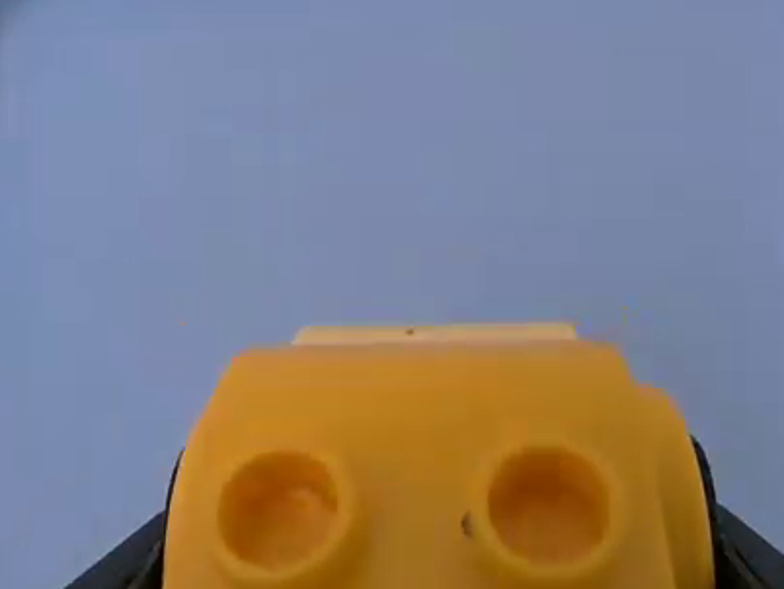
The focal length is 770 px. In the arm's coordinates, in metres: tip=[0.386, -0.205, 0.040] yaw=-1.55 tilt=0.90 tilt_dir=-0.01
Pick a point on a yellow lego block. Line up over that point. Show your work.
Yellow lego block: pixel (416, 431)
Where the gripper would land: (442, 552)
Error right in the image ≈ -0.003 m
Error up in the image ≈ 0.009 m
Image right, in the arm's axes = (cos(yaw), sin(yaw)) = (cos(-1.55), sin(-1.55)) = (0.021, -1.000)
Image up, in the arm's axes = (-sin(yaw), cos(yaw)) = (1.000, 0.021)
Move = error right × image right + error up × image up = -0.003 × (0.021, -1.000) + 0.009 × (1.000, 0.021) = (0.009, 0.003) m
Goal = tip + move = (0.386, -0.205) + (0.009, 0.003) = (0.395, -0.202) m
Length of the move = √(0.009² + 0.003²) = 0.009 m
Lined up to begin with (within 0.02 m)? 0.009 < 0.02, so yes
